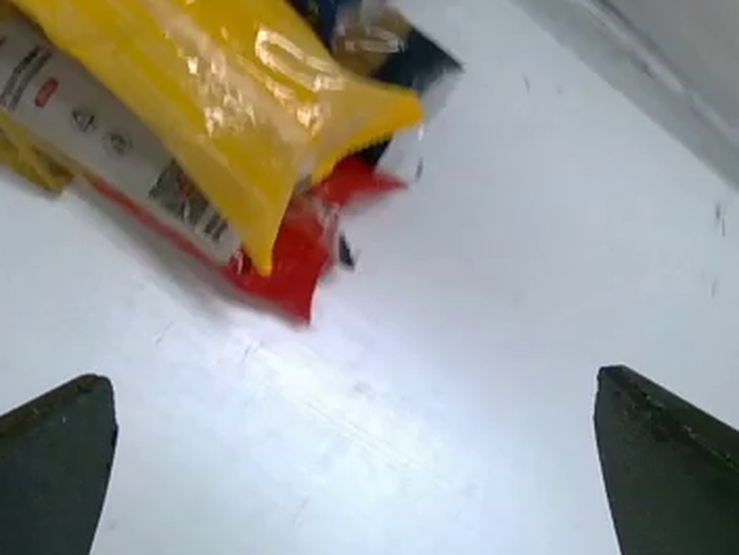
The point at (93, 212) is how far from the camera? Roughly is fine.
The point at (93, 212) sits about 346 mm away.
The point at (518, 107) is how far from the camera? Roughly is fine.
The point at (518, 107) sits about 425 mm away.
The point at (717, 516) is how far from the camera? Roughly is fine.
The point at (717, 516) sits about 94 mm away.
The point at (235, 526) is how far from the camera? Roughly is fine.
The point at (235, 526) sits about 339 mm away.
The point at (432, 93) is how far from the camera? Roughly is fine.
The point at (432, 93) sits about 373 mm away.
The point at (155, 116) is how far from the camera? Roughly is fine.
The point at (155, 116) sits about 274 mm away.
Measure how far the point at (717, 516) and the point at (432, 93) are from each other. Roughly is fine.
The distance is about 301 mm.
